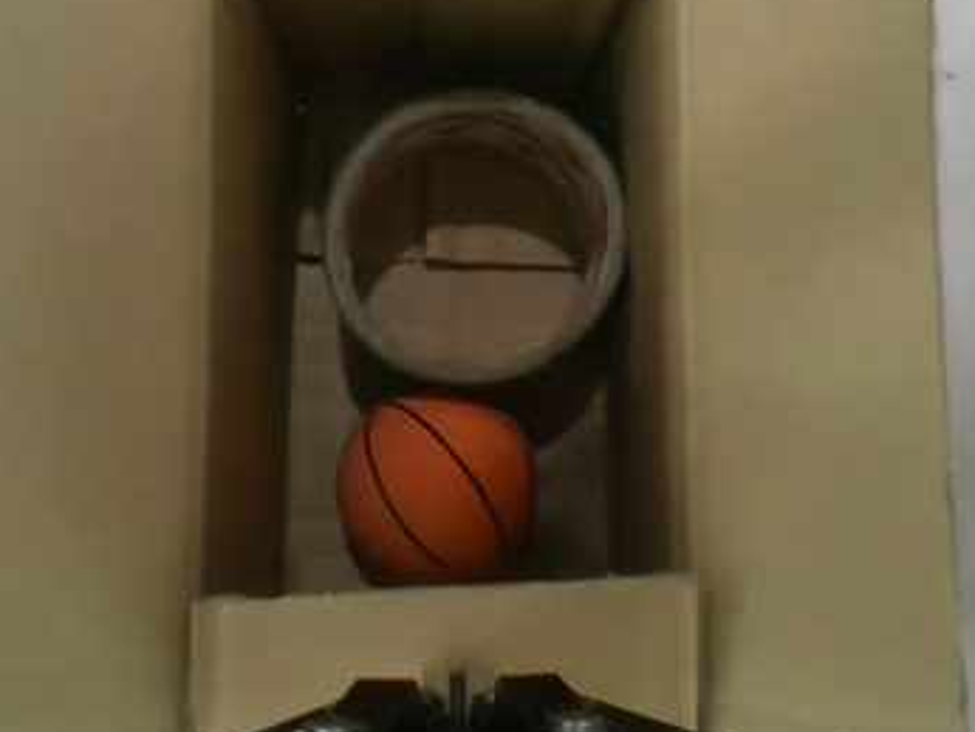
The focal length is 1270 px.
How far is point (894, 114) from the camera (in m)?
0.260
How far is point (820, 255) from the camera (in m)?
0.264
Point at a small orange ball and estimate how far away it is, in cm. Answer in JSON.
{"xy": [439, 493], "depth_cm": 35.8}
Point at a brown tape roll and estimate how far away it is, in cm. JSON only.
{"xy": [473, 238], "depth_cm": 42.0}
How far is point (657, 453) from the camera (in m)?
0.302
